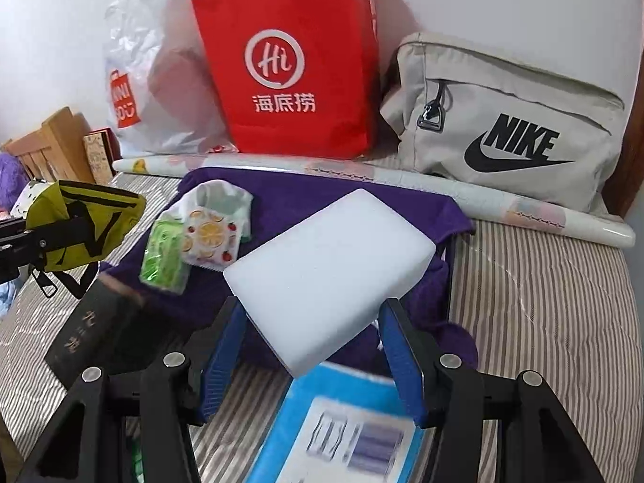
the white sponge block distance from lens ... 11 centimetres
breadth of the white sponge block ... 5 centimetres
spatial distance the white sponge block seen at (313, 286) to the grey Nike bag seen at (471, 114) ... 29 centimetres
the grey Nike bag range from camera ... 28 centimetres
